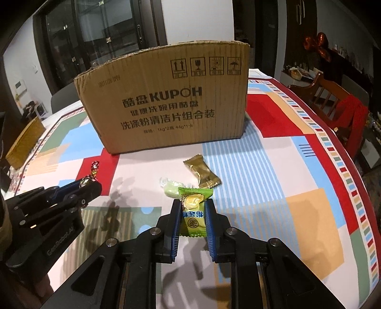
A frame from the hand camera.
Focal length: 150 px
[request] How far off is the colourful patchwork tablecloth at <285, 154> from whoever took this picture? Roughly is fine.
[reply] 20 centimeters
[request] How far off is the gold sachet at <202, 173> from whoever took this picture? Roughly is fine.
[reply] 19 centimeters
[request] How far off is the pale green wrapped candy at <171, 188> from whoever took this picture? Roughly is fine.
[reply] 18 centimeters
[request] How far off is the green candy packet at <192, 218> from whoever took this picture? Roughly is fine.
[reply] 11 centimeters
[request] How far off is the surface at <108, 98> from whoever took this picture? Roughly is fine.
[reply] 16 centimeters
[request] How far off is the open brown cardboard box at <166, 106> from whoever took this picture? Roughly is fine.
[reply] 18 centimeters
